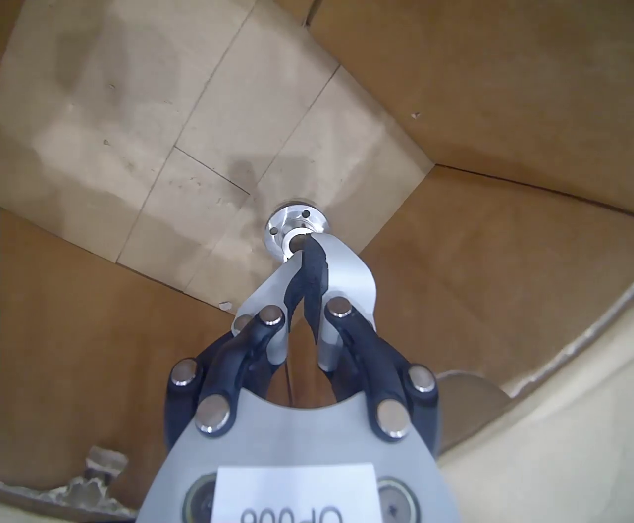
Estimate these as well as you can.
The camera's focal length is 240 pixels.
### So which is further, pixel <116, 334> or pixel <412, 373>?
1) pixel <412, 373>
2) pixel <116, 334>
2) pixel <116, 334>

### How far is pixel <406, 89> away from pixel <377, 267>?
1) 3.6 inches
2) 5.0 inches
2) 5.0 inches

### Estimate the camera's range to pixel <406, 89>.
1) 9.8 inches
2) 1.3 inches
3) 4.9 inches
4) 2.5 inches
3) 4.9 inches

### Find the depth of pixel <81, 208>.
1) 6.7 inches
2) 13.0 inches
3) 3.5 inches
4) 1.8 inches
1) 6.7 inches

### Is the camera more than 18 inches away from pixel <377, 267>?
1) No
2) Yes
1) No

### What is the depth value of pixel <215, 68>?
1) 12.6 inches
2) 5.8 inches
2) 5.8 inches

